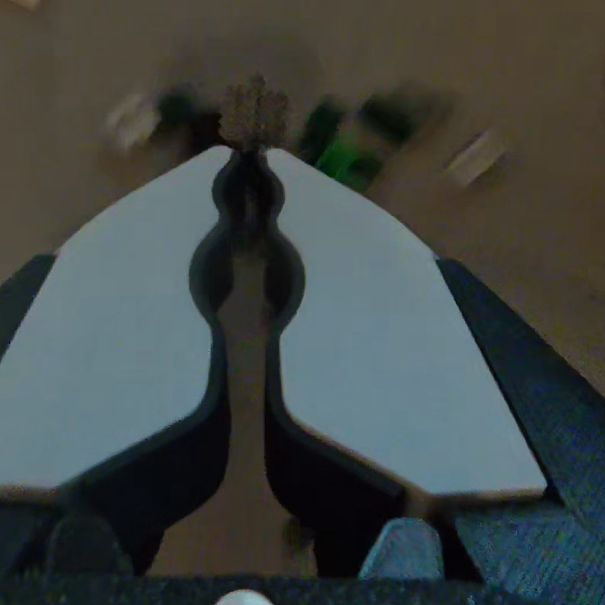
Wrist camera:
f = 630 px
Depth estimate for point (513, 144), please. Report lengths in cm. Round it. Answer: 18
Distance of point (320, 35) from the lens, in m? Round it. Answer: 0.18
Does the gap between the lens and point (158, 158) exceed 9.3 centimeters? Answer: yep
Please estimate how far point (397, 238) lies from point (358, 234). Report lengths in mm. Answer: 6
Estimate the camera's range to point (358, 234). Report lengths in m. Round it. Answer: 0.10
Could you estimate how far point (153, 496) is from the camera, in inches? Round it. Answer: 3
